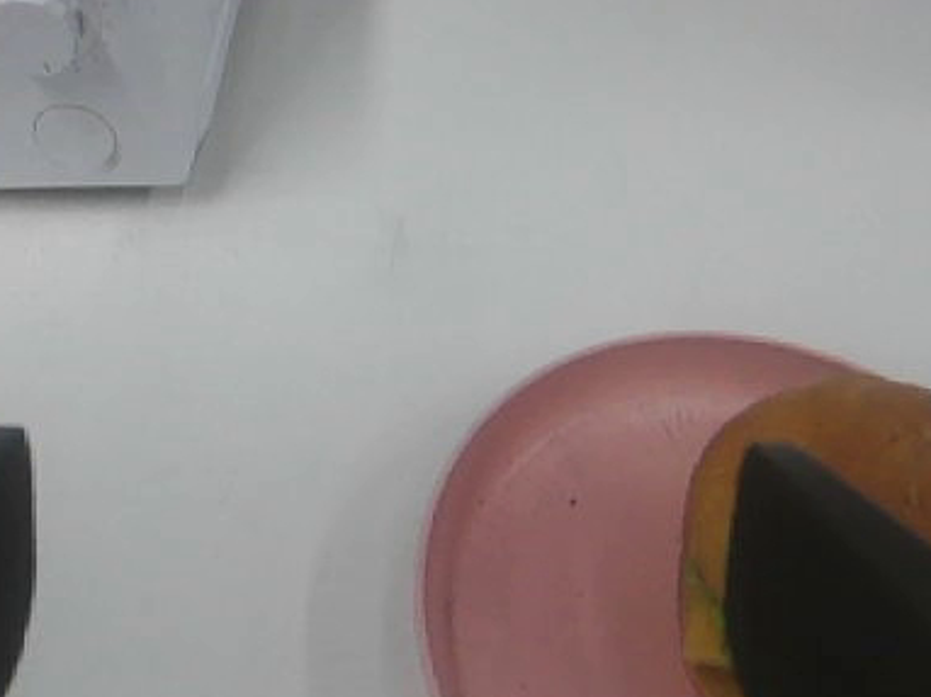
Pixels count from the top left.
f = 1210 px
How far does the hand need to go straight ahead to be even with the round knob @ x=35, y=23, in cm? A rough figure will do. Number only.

37

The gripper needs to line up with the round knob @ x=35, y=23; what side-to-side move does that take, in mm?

136 to the left

